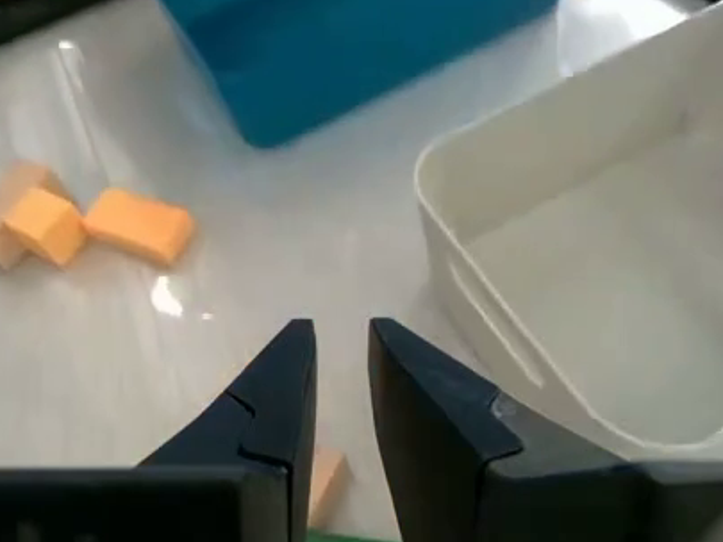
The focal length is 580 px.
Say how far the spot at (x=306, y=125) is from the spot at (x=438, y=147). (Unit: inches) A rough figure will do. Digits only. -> 5
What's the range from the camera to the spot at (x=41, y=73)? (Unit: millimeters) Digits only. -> 410
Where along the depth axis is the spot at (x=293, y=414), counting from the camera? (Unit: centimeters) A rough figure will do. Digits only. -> 7
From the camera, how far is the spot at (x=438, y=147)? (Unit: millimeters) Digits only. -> 230
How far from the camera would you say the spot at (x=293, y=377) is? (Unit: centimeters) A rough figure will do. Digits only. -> 8
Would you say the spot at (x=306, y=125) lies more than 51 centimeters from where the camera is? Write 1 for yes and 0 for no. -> 0
